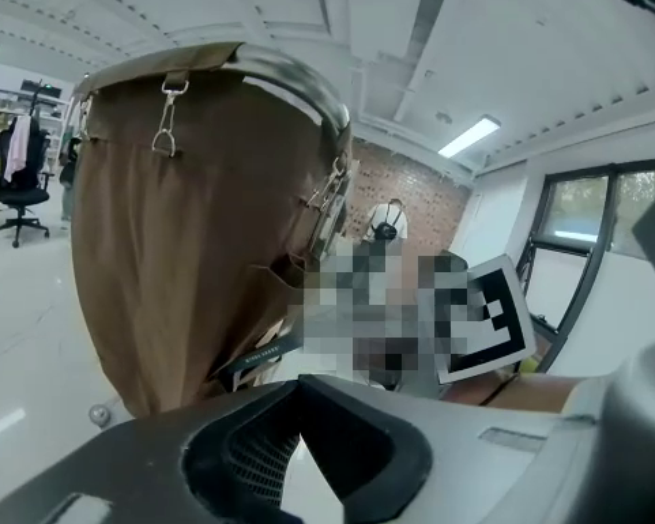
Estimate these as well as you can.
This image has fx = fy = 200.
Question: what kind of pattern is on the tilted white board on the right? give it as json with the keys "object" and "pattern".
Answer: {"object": "tilted white board", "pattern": "black and white blocky marker"}

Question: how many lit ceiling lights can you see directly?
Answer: just one

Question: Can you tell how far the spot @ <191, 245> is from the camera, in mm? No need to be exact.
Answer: 137

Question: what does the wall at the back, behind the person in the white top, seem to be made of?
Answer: it looks like it's made of brick.

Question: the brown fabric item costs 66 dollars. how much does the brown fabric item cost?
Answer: it costs 66 dollars.

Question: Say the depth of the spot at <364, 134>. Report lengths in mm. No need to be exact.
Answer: 3138

